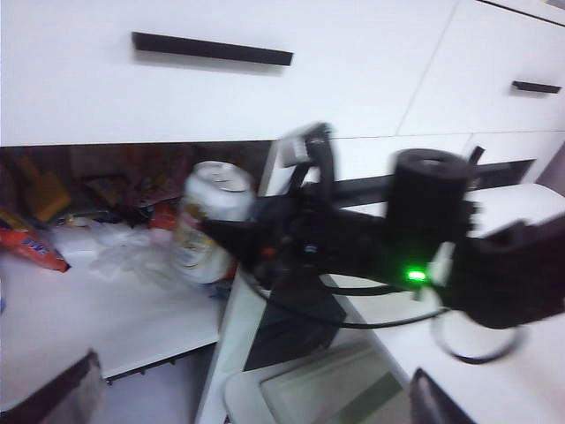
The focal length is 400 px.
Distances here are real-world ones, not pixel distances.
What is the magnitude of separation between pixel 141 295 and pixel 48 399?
72.0cm

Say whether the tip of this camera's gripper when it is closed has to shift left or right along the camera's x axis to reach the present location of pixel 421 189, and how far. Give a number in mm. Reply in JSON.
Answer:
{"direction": "right", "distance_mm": 102}

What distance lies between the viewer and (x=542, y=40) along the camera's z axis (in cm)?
62.8

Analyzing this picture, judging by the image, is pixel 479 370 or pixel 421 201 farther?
pixel 479 370

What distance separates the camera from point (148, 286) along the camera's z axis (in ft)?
2.522

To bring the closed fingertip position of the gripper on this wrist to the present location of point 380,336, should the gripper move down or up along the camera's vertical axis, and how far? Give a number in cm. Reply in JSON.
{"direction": "down", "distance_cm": 9.4}

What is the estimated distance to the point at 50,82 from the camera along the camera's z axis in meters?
0.326

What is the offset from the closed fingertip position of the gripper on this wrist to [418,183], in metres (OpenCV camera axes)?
(0.099, -0.059, 0.187)

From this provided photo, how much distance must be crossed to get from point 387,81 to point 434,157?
0.250m

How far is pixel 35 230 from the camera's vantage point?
74.6cm

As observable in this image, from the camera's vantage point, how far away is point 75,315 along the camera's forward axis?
0.683 meters

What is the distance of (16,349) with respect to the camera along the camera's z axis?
2.012 ft

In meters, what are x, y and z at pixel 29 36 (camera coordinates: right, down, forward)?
(-0.195, -0.132, 0.299)

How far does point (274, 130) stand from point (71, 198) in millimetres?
581

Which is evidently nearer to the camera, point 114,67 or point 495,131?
point 114,67

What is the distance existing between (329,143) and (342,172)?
0.254m

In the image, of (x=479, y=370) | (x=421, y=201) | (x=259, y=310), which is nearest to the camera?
(x=421, y=201)

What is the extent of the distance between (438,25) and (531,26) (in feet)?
0.661

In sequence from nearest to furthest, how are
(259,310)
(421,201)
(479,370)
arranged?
(421,201) < (479,370) < (259,310)

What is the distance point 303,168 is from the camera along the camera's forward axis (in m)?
0.355

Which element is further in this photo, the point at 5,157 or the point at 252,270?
the point at 5,157

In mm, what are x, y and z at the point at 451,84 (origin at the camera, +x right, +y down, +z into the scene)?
(235, -187, 585)

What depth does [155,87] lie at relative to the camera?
0.374 m

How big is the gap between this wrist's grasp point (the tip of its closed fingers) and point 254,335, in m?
0.697

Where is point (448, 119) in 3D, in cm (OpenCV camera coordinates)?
(25.2, -14.8, 63.8)

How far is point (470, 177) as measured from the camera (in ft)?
0.928

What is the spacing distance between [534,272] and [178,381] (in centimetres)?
102.5
